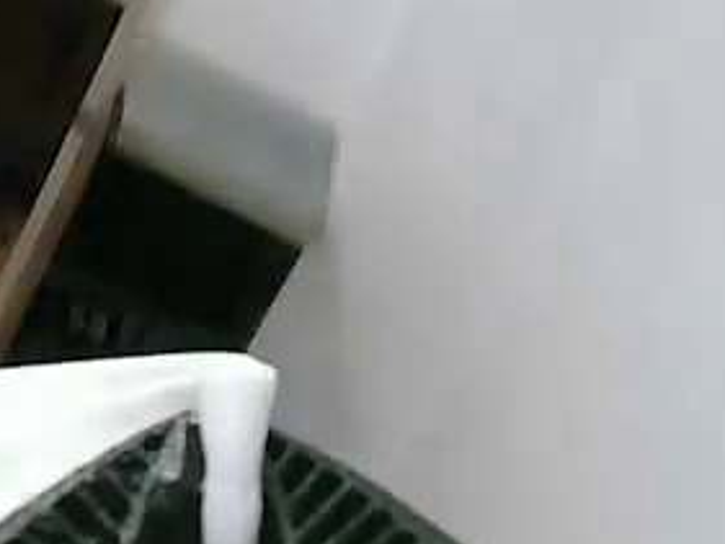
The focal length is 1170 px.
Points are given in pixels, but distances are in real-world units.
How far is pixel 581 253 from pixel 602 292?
0.212ft

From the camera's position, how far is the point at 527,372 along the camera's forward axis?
1024mm

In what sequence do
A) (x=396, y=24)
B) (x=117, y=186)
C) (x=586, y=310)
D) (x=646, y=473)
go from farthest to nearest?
(x=396, y=24) → (x=117, y=186) → (x=586, y=310) → (x=646, y=473)

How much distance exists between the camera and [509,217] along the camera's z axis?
46.65 inches

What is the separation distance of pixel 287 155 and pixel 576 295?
0.517 meters

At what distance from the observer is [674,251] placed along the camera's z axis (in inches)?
36.41

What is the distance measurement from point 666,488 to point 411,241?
1.978ft

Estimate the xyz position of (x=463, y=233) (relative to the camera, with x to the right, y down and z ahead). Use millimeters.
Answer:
(108, -42, 1266)

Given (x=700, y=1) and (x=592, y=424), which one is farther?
(x=700, y=1)

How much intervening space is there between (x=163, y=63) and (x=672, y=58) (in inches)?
27.57

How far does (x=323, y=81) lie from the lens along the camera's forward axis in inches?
66.26

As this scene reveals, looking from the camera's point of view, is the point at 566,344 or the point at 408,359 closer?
the point at 566,344

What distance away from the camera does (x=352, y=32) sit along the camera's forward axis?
5.447 ft

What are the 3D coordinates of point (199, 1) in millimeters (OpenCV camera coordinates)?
(-232, -388, 1652)

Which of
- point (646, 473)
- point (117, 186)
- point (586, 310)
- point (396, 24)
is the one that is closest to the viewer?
point (646, 473)

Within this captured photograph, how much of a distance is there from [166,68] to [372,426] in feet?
1.831

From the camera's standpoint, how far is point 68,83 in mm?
1050

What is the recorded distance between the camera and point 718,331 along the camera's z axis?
2.749ft

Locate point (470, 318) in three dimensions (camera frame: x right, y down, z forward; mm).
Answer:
(106, 46, 1161)

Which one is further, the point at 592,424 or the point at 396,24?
the point at 396,24

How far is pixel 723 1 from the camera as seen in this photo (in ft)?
3.413

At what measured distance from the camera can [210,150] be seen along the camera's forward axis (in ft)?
4.277

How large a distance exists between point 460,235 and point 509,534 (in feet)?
1.345
